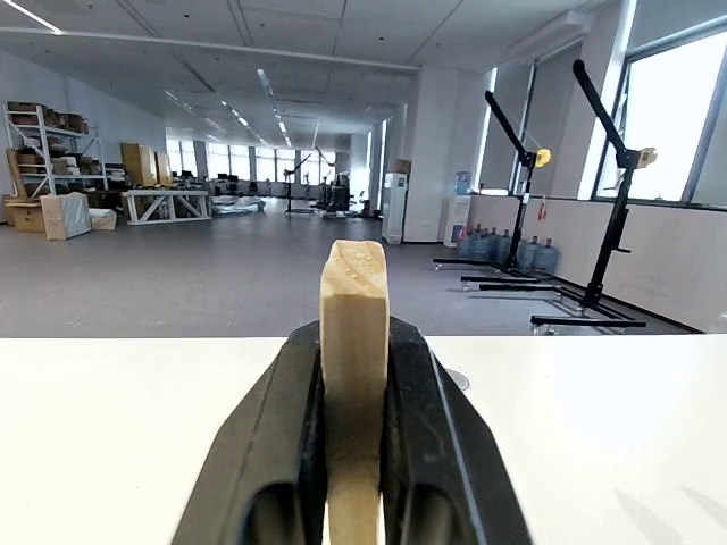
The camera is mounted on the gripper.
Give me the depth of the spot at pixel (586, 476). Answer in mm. Depth: 300 mm.
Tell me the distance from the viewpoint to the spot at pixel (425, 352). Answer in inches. I'd say 2.9 in.
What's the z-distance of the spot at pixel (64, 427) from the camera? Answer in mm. I'd estimate 319 mm.
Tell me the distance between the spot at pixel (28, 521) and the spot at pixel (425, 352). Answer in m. I'd say 0.321 m.
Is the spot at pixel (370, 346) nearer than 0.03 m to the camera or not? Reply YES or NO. NO.
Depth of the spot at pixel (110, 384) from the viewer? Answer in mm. About 387 mm.
